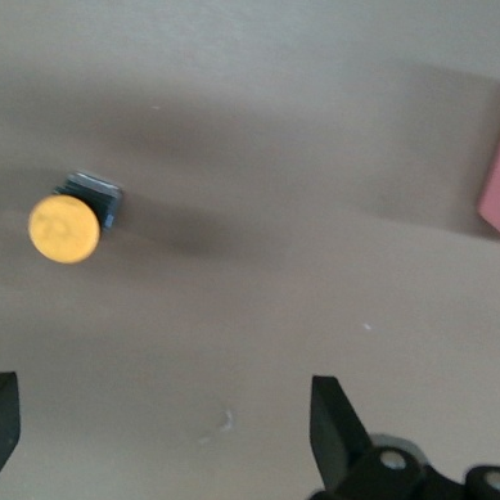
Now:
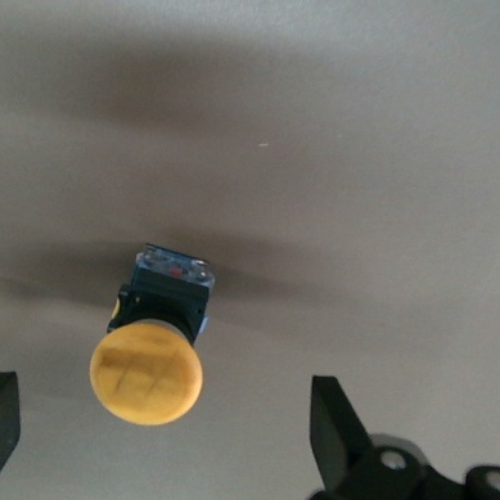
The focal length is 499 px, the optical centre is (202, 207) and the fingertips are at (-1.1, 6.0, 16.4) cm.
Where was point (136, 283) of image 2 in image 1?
[66, 187]
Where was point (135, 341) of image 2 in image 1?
[57, 204]
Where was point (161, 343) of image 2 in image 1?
[73, 207]
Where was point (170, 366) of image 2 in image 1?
[79, 221]
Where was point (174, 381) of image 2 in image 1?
[80, 231]
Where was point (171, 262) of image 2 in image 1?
[92, 183]
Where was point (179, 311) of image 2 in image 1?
[91, 203]
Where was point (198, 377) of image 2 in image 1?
[95, 229]
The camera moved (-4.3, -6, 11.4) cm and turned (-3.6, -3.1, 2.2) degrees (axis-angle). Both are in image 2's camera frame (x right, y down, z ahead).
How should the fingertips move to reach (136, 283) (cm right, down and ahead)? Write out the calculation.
Same point in image 1: (66, 187)
Lens distortion: small
Without the rotation = (66, 187) rotated by (3.6, 3.1, -2.2) degrees = (93, 161)
Disparity in y = 161 - 283 = -122 px
Pixels from centre = 161 - 207 = -46 px
Depth = (focal length * move down - pixels from centre * move ahead) / disparity = (499 * (-6) - (-46) * 11.4) / (-122) = (-2994 - (-524.4)) / (-122) = -2469.6 / (-122) = 20.2 cm
Right of the camera = (x - centre x) * depth / focal length = (136 - 202) * 20.2 / 499 = -2.7 cm
Down from the camera = (y - centre y) * depth / focal length = (283 - 207) * 20.2 / 499 = 3.1 cm
Offset = (right, down, depth) - fingertips = (-2.7, 3.1, 20.2) - (-1.1, 6.0, 16.4) = (-1.6, -2.9, 3.8) cm
Is that point where the fingertips would close? no
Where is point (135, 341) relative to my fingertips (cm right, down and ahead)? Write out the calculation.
Same point in image 1: (57, 204)
Lens distortion: small
Without the rotation = (57, 204) rotated by (3.6, 3.1, -2.2) degrees = (85, 178)
Disparity in y = 178 - 341 = -163 px
Pixels from centre = 178 - 207 = -29 px
Depth = (focal length * move down - pixels from centre * move ahead) / disparity = (499 * (-6) - (-29) * 11.4) / (-163) = (-2994 - (-330.6)) / (-163) = -2663.4 / (-163) = 16.3 cm
Right of the camera = (x - centre x) * depth / focal length = (135 - 202) * 16.3 / 499 = -2.2 cm
Down from the camera = (y - centre y) * depth / focal length = (341 - 207) * 16.3 / 499 = 4.4 cm
Offset = (right, down, depth) - fingertips = (-2.2, 4.4, 16.3) - (-1.1, 6.0, 16.4) = (-1.1, -1.6, -0.1) cm
Is that point where the fingertips would close? maybe
